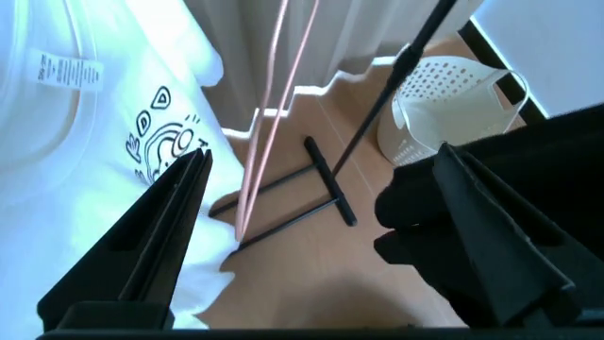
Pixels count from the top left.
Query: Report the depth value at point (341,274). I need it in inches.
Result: That's 45.5 in.
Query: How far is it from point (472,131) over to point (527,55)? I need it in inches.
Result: About 18.0 in apart.
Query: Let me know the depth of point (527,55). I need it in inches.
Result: 50.5 in or so.
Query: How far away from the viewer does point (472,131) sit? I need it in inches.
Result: I'd say 46.2 in.
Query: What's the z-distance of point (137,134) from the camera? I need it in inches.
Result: 14.9 in.
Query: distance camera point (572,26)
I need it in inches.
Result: Somewhere near 43.3 in.
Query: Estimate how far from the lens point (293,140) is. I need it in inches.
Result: I'd estimate 51.3 in.
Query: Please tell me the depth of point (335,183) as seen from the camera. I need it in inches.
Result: 48.1 in or so.
